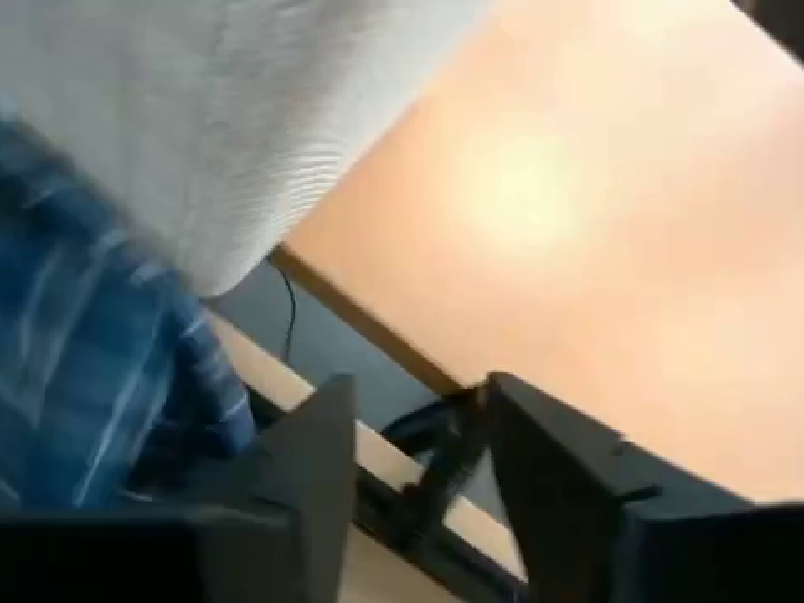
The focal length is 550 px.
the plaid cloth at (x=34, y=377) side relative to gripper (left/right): left
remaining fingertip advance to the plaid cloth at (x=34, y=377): 66 mm
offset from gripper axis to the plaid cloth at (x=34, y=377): left by 125 mm, down by 32 mm
